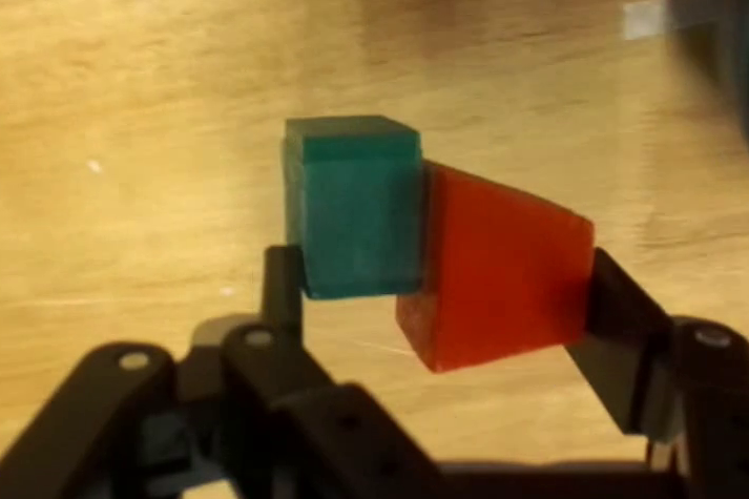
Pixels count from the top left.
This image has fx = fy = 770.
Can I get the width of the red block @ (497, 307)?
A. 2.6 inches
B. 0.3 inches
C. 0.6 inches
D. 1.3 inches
D
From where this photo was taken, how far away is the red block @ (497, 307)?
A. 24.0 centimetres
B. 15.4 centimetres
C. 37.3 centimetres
B
